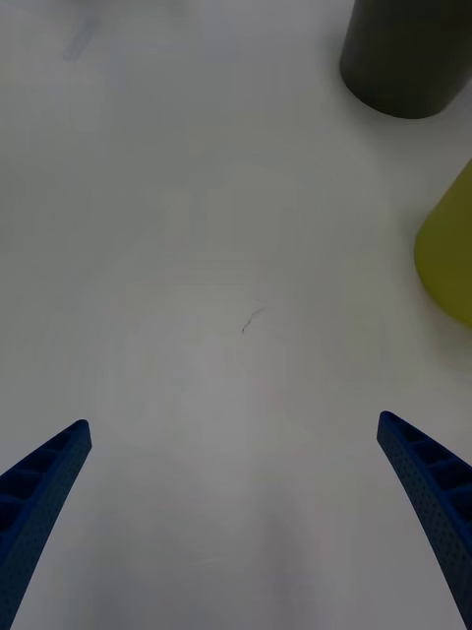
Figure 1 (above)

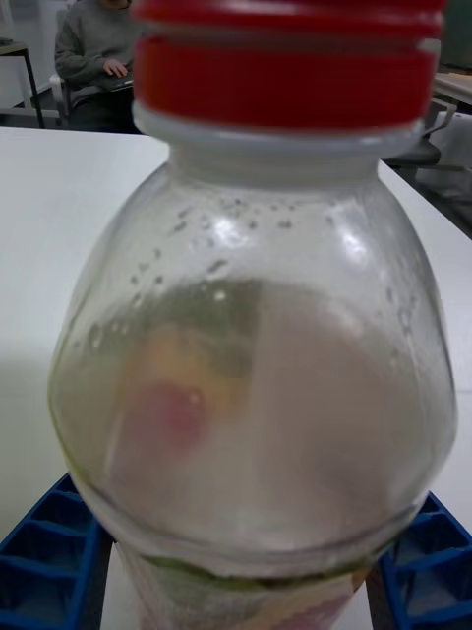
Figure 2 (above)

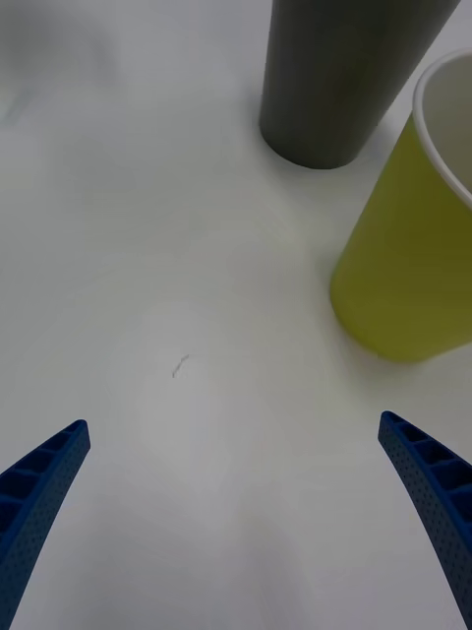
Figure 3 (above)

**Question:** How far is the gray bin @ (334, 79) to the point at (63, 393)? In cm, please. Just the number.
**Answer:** 42.1

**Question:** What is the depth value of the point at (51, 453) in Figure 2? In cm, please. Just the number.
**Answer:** 21.0

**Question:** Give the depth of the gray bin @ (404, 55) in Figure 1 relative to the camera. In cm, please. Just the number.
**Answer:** 40.6

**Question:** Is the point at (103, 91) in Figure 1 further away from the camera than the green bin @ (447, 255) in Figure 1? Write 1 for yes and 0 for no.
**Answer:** 1

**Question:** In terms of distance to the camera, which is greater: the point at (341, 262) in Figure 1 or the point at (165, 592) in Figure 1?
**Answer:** point at (341, 262) in Figure 1

